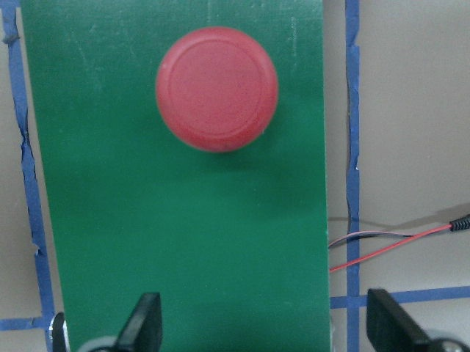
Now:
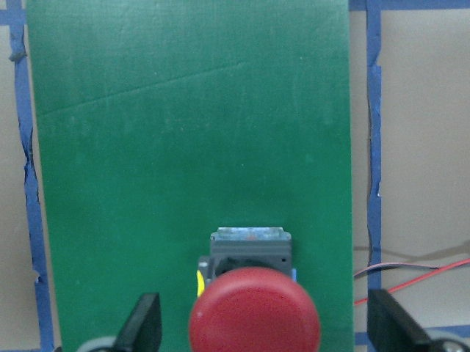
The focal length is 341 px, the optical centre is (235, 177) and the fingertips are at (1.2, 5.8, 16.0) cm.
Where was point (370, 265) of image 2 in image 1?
[349, 233]
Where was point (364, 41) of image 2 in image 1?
[343, 22]
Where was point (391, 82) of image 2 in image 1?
[370, 62]
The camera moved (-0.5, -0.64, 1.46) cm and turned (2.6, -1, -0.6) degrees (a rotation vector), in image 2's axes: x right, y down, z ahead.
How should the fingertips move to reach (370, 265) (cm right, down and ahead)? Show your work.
In image 1: (349, 233)
Lens distortion: small
With the camera's turn undone = (349, 233) rotated by (-2.6, 1, 0.6) degrees = (356, 251)
Disparity in x = 356 - 370 = -14 px
Pixels from centre = 356 - 235 = 121 px
Depth = (focal length * move right - pixels from centre * move ahead) / disparity = (341 * (-0.5) - 121 * 1.46) / (-14) = (-170.5 - 176.66) / (-14) = -347.16 / (-14) = 24.8 cm
Right of the camera = (x - centre x) * depth / focal length = (370 - 235) * 24.8 / 341 = 9.8 cm
Down from the camera = (y - centre y) * depth / focal length = (265 - 177) * 24.8 / 341 = 6.4 cm
From the fingertips = (right, down, depth) - fingertips = (9.8, 6.4, 24.8) - (1.2, 5.8, 16.0) = (8.6, 0.6, 8.8) cm
Would the fingertips close on that exact spot? no
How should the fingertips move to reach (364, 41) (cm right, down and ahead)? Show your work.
In image 1: (343, 22)
Lens distortion: small
With the camera's turn undone = (343, 22) rotated by (-2.6, 1, 0.6) degrees = (349, 41)
Disparity in x = 349 - 364 = -15 px
Pixels from centre = 349 - 235 = 114 px
Depth = (focal length * move right - pixels from centre * move ahead) / disparity = (341 * (-0.5) - 114 * 1.46) / (-15) = (-170.5 - 166.44) / (-15) = -336.94 / (-15) = 22.5 cm
Right of the camera = (x - centre x) * depth / focal length = (364 - 235) * 22.5 / 341 = 8.5 cm
Down from the camera = (y - centre y) * depth / focal length = (41 - 177) * 22.5 / 341 = -9.0 cm
From the fingertips = (right, down, depth) - fingertips = (8.5, -9.0, 22.5) - (1.2, 5.8, 16.0) = (7.3, -14.8, 6.5) cm
Would the fingertips close on that exact spot? no
